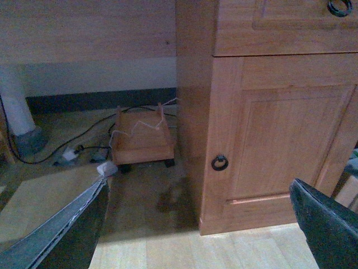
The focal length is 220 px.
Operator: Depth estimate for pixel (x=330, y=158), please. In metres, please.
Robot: 0.566m
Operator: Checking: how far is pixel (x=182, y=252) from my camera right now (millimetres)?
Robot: 635mm
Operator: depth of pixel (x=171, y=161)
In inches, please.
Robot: 39.3in
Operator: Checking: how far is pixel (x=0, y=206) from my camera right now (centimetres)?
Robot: 82.6cm
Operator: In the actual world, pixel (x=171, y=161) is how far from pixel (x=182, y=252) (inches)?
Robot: 16.8in
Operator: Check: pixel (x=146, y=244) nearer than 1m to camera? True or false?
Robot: true
